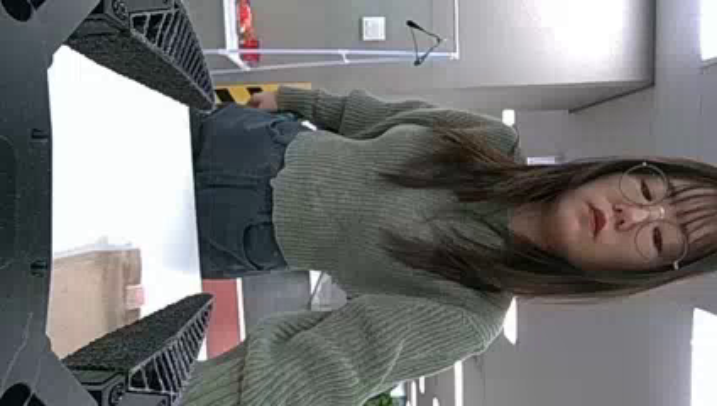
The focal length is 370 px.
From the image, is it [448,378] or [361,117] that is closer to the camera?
[361,117]

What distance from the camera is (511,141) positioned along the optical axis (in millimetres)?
596

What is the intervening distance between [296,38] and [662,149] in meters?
2.08

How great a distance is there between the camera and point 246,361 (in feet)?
1.28

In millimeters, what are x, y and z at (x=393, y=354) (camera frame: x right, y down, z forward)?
(42, 188, 449)

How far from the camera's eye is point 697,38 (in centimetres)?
173.4

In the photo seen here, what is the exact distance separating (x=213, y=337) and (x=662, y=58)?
3.28 metres

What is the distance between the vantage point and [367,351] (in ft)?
1.45

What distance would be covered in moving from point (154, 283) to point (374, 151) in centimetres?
37.2

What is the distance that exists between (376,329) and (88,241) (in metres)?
0.33

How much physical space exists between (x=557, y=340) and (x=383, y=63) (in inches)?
108.47

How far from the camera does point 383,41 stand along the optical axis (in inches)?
79.01

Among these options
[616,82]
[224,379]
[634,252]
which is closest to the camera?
[224,379]

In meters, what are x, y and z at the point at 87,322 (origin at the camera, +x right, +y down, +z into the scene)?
(-0.260, 0.116, 0.347)

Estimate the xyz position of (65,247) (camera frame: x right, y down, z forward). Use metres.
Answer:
(-0.273, 0.043, 0.337)

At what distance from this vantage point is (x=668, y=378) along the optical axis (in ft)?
6.48

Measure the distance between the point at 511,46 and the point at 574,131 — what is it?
117.0 centimetres

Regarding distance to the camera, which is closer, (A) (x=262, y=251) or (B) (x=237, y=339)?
(A) (x=262, y=251)

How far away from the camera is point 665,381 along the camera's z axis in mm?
2000

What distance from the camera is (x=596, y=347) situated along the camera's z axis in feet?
8.54

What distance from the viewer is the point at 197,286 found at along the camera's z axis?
597 mm

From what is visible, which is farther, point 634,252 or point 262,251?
point 262,251

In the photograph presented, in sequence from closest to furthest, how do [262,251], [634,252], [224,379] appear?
1. [224,379]
2. [634,252]
3. [262,251]
